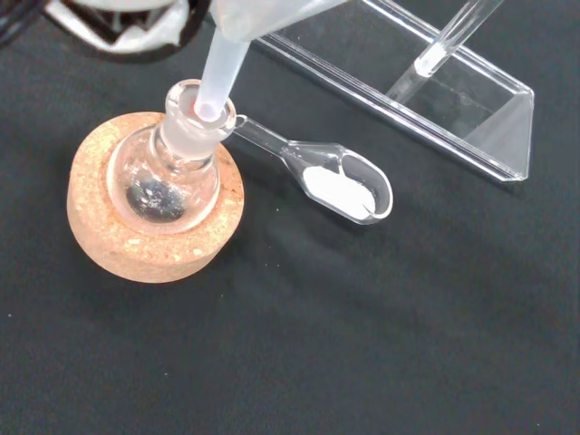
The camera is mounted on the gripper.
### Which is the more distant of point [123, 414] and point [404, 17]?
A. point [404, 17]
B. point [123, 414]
A.

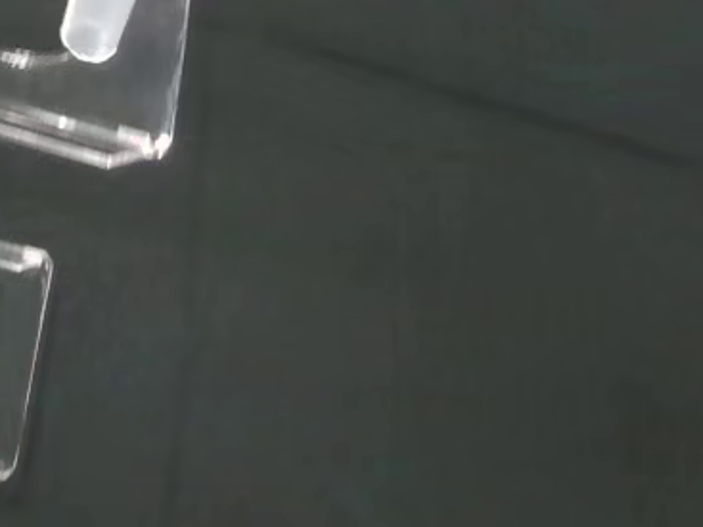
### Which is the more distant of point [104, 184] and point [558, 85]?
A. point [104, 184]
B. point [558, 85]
B.

